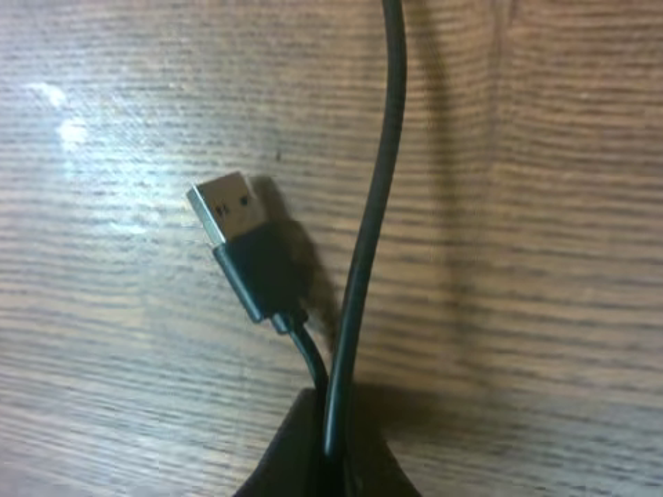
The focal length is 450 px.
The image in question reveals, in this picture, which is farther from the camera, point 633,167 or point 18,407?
point 18,407

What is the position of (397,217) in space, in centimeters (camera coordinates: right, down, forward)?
(1.4, -0.6, 9.3)

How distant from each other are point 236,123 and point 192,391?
64 millimetres

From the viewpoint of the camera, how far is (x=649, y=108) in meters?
0.080

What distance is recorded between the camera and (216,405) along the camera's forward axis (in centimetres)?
10.7

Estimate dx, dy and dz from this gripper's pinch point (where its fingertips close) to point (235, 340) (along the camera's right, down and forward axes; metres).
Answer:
(-0.022, -0.013, 0.009)

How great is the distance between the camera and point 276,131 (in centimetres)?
9.7

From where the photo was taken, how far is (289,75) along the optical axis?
0.310 feet

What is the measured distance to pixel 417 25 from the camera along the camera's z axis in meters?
0.088

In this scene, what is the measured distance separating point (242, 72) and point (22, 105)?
0.060 meters

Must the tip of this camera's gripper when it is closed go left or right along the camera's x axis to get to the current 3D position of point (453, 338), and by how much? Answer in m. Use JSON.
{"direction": "right", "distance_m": 0.025}

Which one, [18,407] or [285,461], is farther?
[18,407]

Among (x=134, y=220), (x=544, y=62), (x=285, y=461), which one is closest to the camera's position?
(x=285, y=461)

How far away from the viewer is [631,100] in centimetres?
8.0

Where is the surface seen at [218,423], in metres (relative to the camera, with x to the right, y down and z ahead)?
(-0.027, 0.042, 0.108)

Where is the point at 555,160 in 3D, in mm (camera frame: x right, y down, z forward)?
(43, -17, 85)

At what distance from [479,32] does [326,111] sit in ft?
0.109

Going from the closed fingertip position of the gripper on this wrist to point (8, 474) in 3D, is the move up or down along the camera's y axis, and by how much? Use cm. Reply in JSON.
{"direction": "down", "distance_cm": 2.9}

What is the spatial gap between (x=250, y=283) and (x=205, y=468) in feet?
0.176

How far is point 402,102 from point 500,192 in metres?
0.026

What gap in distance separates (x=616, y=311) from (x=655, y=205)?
21 millimetres

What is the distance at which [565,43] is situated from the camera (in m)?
0.082

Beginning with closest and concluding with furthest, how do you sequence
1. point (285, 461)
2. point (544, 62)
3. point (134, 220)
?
1. point (285, 461)
2. point (544, 62)
3. point (134, 220)

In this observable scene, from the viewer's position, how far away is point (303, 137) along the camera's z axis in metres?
0.095

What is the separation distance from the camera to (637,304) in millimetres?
84

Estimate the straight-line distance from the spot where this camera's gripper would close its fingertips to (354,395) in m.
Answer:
0.007
